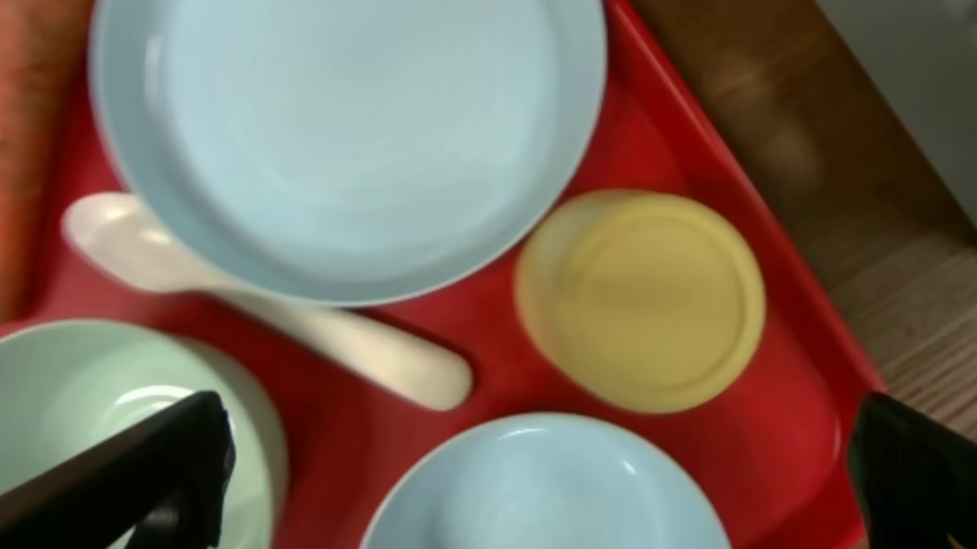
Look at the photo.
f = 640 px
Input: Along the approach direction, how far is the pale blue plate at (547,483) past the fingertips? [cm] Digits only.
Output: 9.8
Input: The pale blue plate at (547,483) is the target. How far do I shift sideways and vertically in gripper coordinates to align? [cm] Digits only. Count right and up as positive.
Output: 0.1, -12.9
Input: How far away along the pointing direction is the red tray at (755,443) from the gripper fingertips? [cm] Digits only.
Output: 10.8
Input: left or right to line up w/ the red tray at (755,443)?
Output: right
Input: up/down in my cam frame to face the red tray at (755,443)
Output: down
